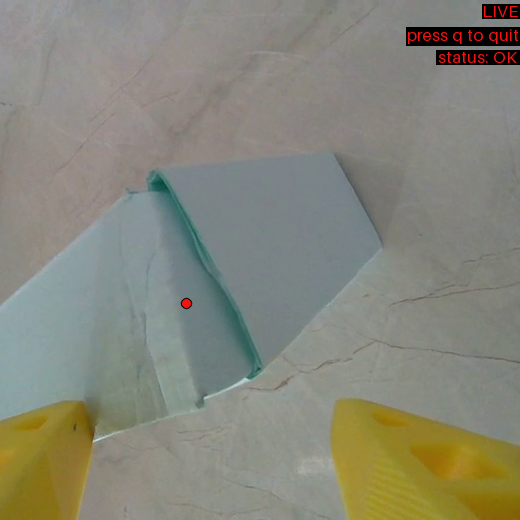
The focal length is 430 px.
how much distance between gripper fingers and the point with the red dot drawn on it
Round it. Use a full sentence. The gap from the gripper tips to the point with the red dot drawn on it is around 3cm.
